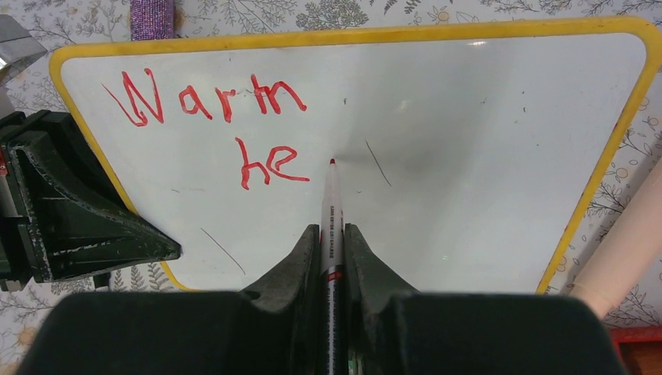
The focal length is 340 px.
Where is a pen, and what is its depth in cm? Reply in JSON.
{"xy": [332, 355], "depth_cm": 8.5}
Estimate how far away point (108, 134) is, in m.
0.20
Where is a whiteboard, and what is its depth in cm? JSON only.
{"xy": [481, 116], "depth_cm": 16.8}
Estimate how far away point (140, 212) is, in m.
0.24
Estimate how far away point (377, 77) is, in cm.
16.3
